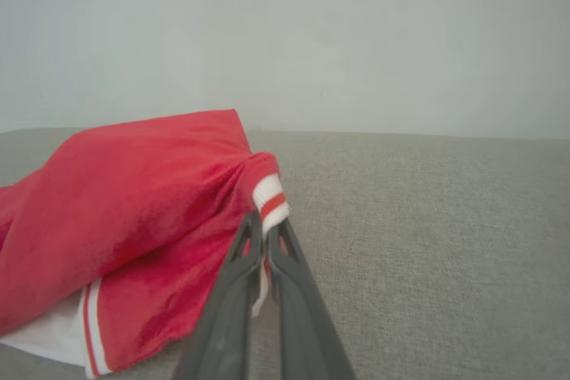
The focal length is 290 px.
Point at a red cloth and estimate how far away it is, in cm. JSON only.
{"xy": [120, 217], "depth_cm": 11.6}
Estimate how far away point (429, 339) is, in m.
0.132
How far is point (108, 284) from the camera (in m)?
0.131
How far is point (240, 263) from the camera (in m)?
0.076
